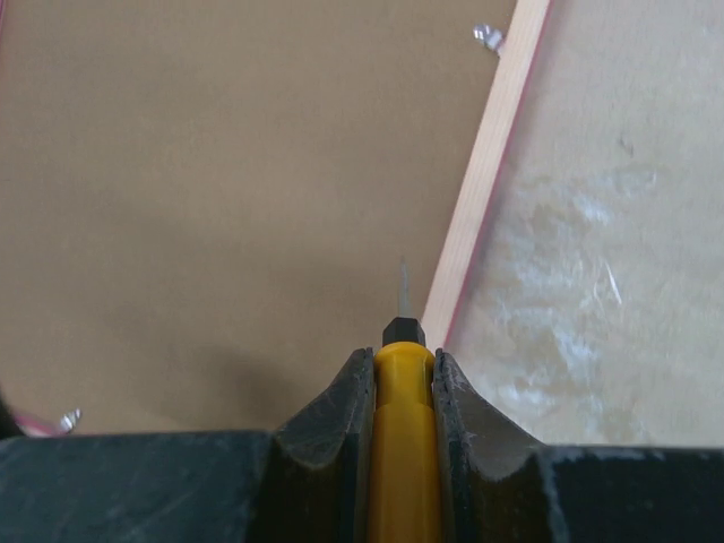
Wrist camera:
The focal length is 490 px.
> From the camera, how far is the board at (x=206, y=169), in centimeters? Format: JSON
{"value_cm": 28.8}
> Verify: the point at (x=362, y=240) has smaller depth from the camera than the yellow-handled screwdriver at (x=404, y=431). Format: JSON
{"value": false}
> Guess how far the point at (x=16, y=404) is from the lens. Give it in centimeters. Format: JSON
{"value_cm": 35.3}
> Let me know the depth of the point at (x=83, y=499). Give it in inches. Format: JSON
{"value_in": 1.3}
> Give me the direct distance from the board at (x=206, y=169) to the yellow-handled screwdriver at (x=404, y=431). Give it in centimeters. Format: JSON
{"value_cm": 22.6}
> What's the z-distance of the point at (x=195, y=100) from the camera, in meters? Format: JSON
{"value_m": 0.288}
